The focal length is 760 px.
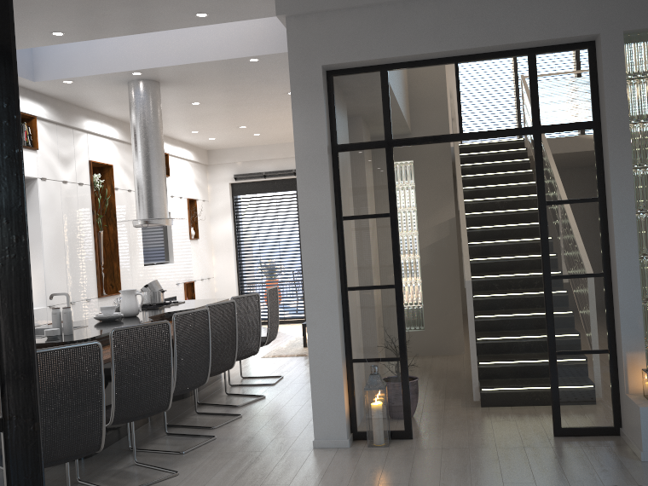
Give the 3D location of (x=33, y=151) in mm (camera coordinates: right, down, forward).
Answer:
(-3215, -1015, 8303)

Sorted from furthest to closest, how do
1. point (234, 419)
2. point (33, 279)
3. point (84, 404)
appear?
point (33, 279), point (234, 419), point (84, 404)

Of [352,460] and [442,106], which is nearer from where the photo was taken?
[352,460]

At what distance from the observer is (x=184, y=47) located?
24.9 feet

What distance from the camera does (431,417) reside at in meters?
6.07

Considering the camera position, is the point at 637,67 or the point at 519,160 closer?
the point at 637,67

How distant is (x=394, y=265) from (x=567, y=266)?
1.19 meters

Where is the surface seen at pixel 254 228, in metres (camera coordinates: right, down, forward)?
(-1.33, -0.27, 14.46)

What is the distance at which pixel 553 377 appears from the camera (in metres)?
5.27

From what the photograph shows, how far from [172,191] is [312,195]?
7451 mm

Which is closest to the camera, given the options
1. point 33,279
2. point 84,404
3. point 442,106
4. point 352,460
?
point 84,404

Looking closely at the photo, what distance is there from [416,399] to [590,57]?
288cm

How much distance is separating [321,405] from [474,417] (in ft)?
4.48

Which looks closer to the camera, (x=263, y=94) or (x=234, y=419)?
(x=234, y=419)

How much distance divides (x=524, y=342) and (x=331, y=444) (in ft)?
7.69

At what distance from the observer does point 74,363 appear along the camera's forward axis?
3874 mm

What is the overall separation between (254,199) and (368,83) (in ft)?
30.0

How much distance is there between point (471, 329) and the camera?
6368 millimetres

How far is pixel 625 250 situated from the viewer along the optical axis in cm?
501

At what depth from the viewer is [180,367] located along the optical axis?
18.0ft

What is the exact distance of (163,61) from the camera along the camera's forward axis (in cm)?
763

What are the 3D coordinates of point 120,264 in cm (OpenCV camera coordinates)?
(-278, 30, 1027)

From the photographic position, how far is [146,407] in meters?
4.81
